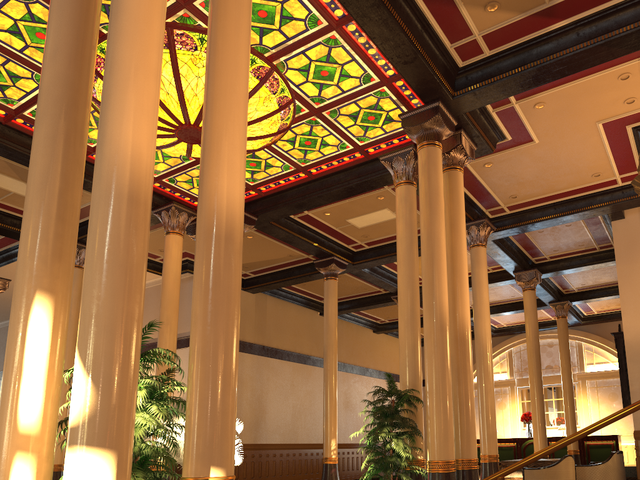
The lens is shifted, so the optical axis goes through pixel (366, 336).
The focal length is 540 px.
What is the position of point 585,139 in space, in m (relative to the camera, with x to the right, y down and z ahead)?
(3.77, -3.38, 9.32)

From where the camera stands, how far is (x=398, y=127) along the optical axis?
28.9 ft

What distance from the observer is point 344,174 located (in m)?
10.1

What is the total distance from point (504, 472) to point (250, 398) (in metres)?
12.4

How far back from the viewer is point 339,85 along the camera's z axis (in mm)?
7773

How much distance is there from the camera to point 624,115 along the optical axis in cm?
863

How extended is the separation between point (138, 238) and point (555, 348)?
72.0 ft

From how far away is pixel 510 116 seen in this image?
862 centimetres

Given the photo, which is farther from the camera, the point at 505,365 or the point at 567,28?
the point at 505,365

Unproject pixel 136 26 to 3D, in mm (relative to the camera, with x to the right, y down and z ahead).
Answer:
(-1498, -2015, 3530)

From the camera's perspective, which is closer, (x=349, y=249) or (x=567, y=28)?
(x=567, y=28)

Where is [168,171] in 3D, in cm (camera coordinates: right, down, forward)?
(-363, -305, 1002)

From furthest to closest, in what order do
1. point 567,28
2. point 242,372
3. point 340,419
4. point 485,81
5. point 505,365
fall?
point 505,365
point 340,419
point 242,372
point 485,81
point 567,28

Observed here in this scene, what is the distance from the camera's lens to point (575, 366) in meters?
22.5

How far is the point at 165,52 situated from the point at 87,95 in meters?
3.13

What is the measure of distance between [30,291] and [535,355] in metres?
13.2

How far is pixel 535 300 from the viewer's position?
49.6 ft

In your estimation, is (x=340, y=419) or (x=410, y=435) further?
(x=340, y=419)

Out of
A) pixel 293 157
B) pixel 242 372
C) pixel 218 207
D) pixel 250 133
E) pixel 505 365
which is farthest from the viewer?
pixel 505 365

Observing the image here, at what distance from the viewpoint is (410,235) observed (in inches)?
344

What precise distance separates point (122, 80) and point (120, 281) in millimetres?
1322

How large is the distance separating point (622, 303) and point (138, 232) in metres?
10.8

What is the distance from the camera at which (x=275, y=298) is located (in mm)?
17759
